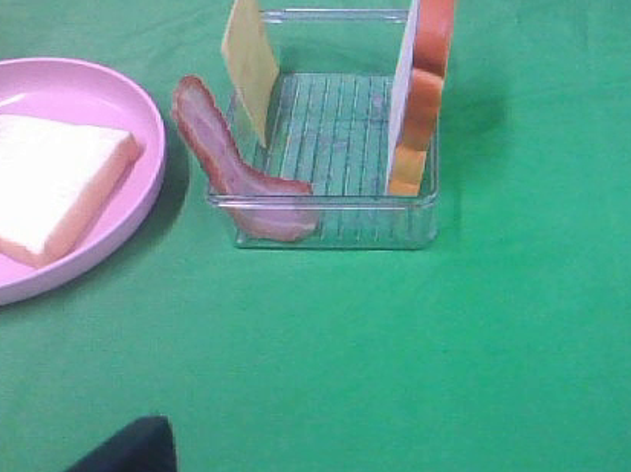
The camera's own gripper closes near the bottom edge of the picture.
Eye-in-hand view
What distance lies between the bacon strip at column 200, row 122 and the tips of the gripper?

Around 346 mm

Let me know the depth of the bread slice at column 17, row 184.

Around 459 mm

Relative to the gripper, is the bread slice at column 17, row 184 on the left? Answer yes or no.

Yes

